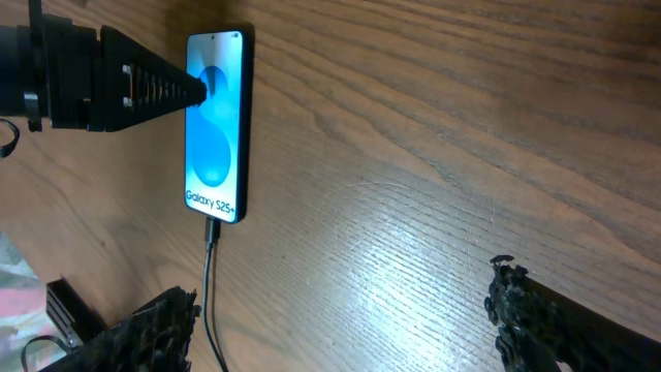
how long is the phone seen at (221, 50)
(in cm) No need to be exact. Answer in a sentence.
Measured end to end, the phone seen at (221, 50) is approximately 15 centimetres.
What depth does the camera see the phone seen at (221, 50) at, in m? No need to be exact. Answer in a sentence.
Looking through the camera, the phone seen at (221, 50) is about 0.27 metres away.
